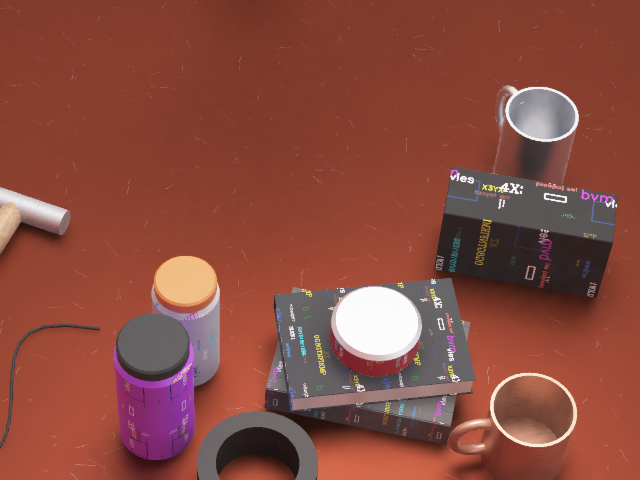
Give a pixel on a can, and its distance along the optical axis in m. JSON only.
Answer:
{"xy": [375, 331], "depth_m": 1.606}

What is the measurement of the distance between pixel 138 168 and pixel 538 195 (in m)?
0.427

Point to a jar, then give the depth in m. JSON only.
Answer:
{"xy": [154, 386], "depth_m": 1.514}

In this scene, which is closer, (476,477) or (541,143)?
(476,477)

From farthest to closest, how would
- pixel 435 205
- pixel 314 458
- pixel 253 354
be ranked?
1. pixel 435 205
2. pixel 253 354
3. pixel 314 458

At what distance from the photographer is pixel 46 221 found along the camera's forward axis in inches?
69.21

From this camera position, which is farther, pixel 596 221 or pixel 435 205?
pixel 435 205

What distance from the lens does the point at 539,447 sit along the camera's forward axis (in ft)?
5.115

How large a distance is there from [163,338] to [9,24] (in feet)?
1.910

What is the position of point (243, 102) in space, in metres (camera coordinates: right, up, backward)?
(-0.084, 0.151, -1.898)

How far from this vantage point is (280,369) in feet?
5.400

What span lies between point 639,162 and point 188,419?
1.968 feet

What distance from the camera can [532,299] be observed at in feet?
5.752

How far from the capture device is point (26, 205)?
5.783 feet

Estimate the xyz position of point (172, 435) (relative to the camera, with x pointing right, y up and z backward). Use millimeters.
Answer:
(-135, -179, -1585)

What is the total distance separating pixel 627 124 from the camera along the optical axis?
1.905m

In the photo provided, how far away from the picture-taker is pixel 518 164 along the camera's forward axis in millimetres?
1775

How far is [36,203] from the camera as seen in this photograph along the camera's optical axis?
1764mm

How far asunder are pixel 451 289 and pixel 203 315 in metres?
0.258
